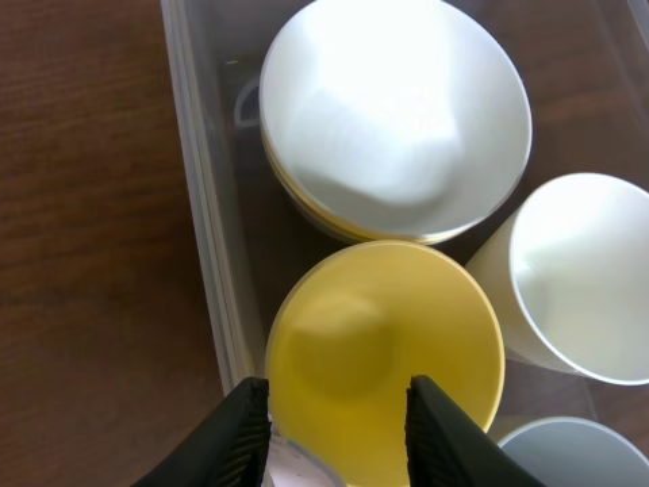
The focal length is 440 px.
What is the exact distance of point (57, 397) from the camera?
0.200 m

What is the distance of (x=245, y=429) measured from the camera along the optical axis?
0.076 m

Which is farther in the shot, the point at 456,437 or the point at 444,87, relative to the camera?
the point at 444,87

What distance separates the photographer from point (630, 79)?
0.292 meters

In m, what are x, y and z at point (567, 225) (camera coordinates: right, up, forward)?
(0.107, 0.008, 0.192)

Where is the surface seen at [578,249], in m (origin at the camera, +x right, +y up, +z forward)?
(0.117, -0.003, 0.201)

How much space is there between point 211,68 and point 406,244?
0.173 meters

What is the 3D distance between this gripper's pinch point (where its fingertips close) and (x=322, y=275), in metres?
0.050

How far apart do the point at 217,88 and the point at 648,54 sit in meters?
0.293

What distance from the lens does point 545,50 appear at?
28.8 cm

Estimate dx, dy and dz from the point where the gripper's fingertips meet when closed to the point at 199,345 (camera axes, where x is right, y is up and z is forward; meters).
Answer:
(-0.061, -0.016, 0.119)

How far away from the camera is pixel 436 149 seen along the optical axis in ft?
0.767

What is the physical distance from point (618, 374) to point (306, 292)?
11.4 centimetres

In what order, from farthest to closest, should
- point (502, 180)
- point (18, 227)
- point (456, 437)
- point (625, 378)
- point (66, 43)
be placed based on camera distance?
point (66, 43)
point (18, 227)
point (502, 180)
point (625, 378)
point (456, 437)

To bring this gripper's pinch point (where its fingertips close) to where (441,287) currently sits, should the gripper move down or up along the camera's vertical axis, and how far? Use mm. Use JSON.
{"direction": "up", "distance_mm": 19}

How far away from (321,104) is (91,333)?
0.516 feet

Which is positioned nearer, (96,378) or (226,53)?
(96,378)

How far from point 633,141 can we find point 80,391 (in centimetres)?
34.9

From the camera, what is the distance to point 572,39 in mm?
293

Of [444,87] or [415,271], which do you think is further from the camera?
[444,87]

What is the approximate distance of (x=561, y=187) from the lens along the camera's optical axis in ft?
0.551

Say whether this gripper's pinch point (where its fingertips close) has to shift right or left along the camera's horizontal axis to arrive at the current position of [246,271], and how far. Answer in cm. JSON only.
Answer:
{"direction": "left", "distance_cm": 3.9}

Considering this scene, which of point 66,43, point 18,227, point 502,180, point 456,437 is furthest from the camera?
point 66,43

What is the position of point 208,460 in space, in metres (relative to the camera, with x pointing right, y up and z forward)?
(-0.016, -0.030, 0.061)

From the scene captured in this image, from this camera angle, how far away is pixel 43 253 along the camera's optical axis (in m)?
0.214

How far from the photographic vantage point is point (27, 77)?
23.4cm

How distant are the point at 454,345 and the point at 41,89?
0.243 meters
